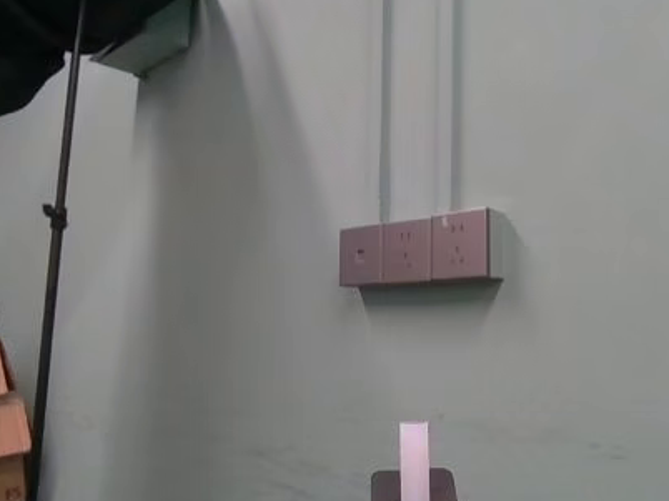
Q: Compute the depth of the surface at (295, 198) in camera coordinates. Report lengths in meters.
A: The surface at (295, 198) sits about 1.132 m away.
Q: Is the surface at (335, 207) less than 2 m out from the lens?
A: yes
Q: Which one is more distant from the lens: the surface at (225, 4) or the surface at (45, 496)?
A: The surface at (45, 496), I'd say.
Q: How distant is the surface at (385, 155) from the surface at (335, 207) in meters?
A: They're about 0.127 m apart.
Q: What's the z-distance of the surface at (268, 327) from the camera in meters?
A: Looks like 1.151 m.
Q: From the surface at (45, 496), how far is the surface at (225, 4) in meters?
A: About 1.363 m.
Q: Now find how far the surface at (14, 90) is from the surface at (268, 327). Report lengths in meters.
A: It comes to 0.631 m.
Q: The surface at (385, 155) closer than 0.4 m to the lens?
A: no
